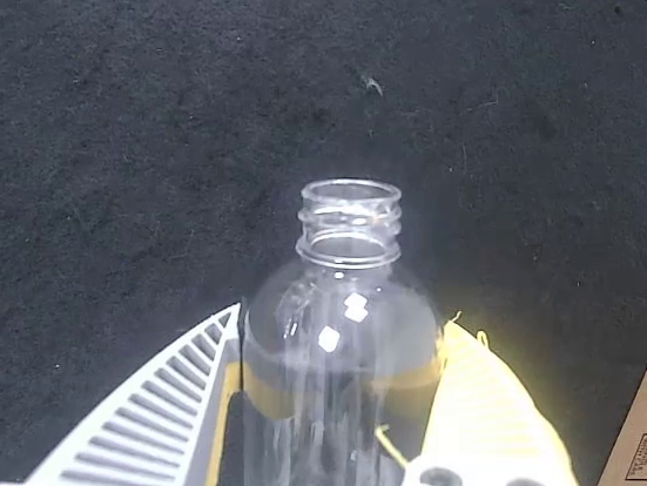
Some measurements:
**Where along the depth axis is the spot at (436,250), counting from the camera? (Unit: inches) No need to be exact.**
About 10 inches.

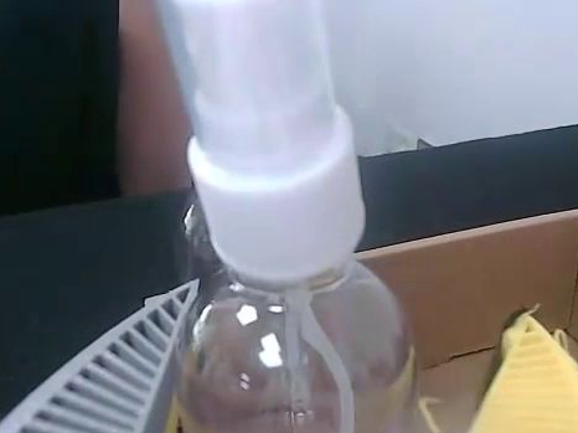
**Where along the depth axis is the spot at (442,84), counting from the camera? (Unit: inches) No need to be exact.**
About 56 inches.

